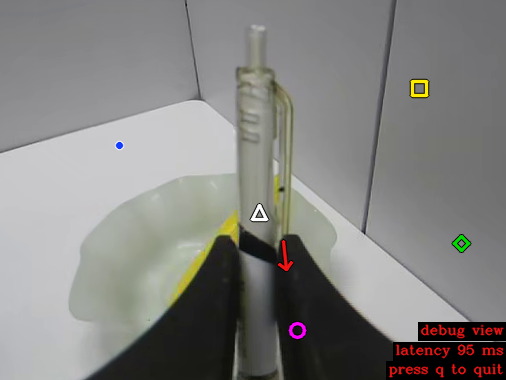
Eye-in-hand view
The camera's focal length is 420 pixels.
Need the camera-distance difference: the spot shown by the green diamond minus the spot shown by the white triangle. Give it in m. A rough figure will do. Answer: 0.21m
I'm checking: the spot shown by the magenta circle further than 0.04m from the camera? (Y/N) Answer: Y
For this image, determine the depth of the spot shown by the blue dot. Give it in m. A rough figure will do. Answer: 0.60m
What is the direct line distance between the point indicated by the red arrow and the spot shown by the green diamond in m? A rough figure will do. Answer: 0.27m
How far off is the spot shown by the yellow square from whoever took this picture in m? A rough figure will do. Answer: 0.30m
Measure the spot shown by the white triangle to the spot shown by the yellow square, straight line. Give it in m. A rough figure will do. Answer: 0.24m
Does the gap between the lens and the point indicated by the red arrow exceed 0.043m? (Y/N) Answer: Y
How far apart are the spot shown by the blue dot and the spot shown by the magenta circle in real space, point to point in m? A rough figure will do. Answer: 0.56m
